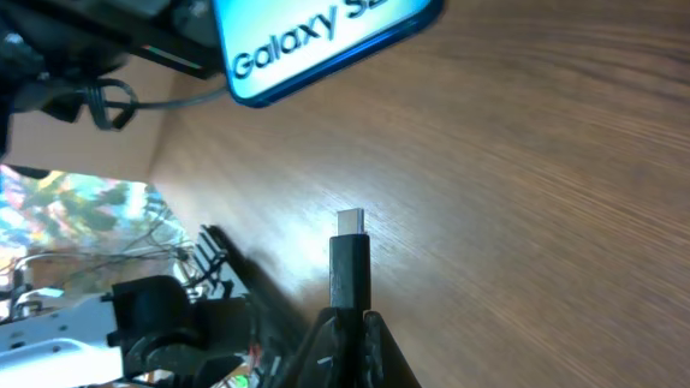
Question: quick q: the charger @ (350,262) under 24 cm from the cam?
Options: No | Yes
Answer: Yes

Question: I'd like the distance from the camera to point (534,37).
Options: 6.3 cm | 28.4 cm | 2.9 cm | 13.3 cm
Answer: 28.4 cm

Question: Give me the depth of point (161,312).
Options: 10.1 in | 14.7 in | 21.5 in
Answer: 14.7 in

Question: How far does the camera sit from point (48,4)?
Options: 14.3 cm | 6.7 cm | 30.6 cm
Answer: 14.3 cm

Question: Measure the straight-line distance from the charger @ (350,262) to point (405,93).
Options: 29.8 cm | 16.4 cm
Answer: 29.8 cm

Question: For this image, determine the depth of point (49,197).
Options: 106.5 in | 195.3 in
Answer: 106.5 in

